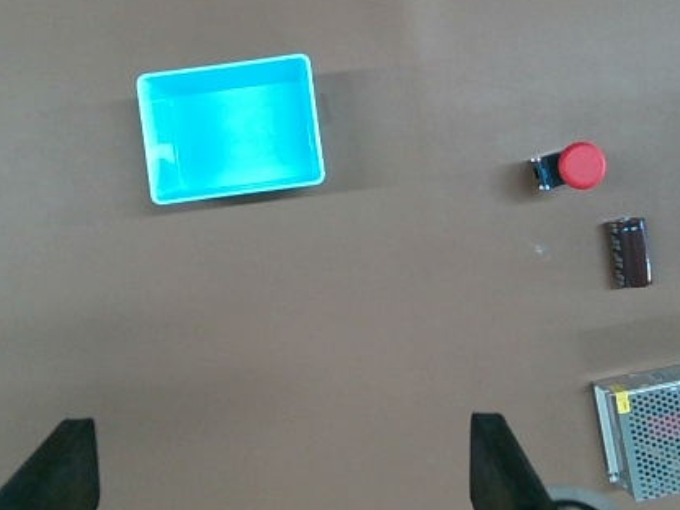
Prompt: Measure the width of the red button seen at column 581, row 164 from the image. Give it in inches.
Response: 1.5

